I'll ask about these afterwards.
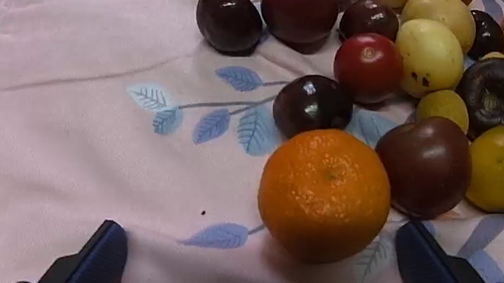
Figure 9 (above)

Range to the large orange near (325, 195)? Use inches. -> From the lens, the large orange near (325, 195) is about 3.7 inches away.
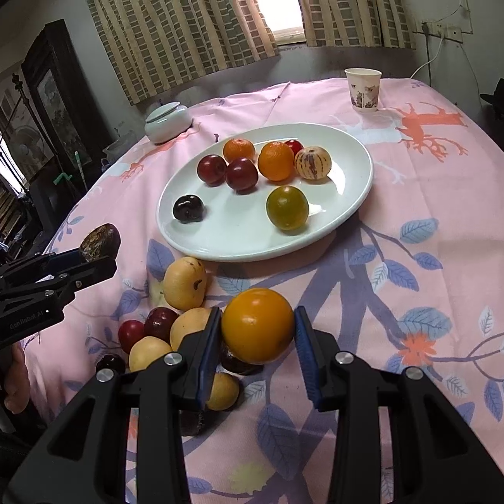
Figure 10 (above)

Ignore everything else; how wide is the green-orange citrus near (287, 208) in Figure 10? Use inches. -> The width of the green-orange citrus near (287, 208) in Figure 10 is 1.5 inches.
